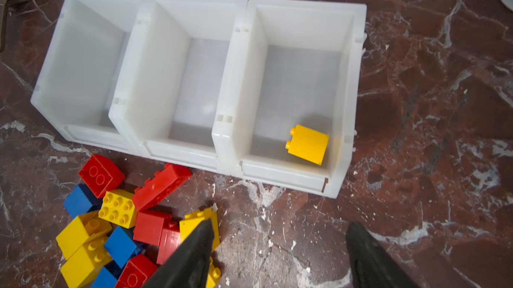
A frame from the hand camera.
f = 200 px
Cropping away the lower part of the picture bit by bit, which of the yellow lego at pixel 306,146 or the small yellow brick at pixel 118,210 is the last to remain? The yellow lego.
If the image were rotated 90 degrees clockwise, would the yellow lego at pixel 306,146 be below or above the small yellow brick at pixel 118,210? Below.
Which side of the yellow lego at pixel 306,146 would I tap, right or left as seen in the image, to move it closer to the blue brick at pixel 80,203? Right.
